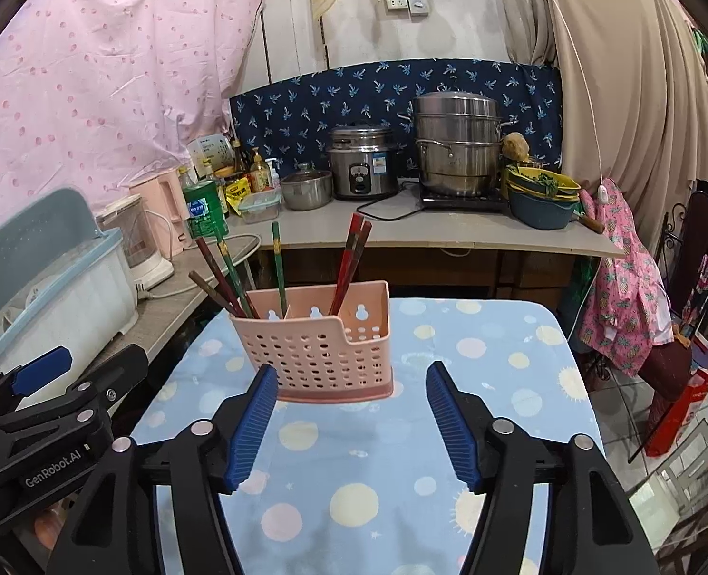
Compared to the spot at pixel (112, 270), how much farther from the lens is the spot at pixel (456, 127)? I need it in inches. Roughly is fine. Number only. 13
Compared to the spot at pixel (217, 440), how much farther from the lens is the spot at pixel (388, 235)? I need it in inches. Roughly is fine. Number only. 26
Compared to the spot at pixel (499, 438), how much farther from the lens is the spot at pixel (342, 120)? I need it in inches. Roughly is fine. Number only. 40
